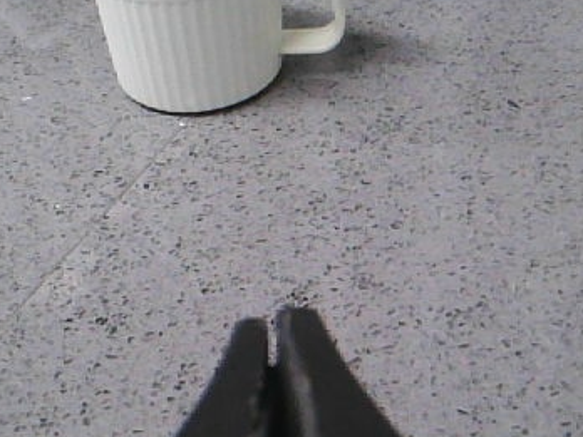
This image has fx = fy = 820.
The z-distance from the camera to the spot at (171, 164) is 316 mm.
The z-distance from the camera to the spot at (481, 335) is 245 mm.
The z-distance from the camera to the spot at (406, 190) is 295 mm.
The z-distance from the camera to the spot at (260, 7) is 314 mm.
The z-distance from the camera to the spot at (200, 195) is 301 mm.
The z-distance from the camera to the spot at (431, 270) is 266 mm.
